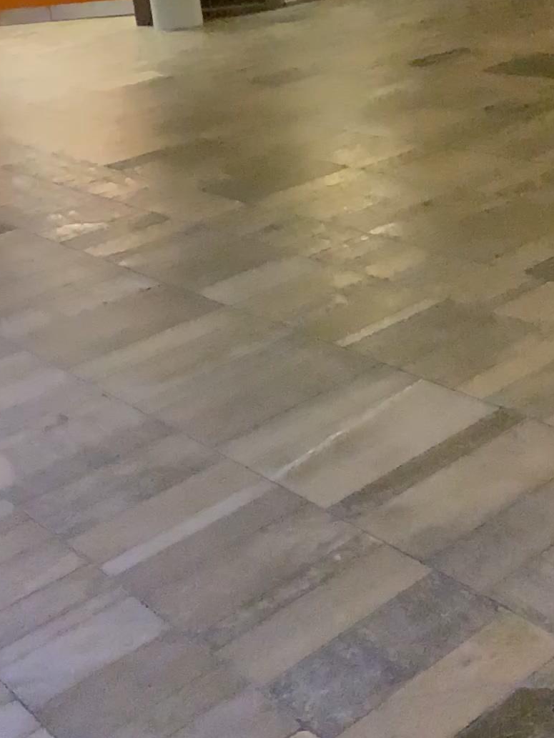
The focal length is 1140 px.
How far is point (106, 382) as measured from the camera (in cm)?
326

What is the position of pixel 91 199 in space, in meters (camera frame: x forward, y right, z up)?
(4.93, -0.81, 0.73)

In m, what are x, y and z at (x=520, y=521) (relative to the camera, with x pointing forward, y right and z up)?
(2.41, 0.51, -0.32)

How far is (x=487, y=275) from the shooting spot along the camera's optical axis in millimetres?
3656

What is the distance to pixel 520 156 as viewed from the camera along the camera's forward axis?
474 centimetres

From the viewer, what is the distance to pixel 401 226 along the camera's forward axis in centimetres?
416

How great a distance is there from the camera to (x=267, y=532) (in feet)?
8.19

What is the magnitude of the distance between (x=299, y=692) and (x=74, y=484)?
943 mm

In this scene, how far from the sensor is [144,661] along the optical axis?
2.17m

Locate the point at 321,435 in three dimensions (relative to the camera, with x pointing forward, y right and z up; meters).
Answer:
(2.84, 0.11, -0.16)

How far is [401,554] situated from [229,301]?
1513mm

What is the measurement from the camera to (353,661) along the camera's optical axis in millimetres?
2092

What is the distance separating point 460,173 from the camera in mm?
4646

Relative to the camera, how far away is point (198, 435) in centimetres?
291
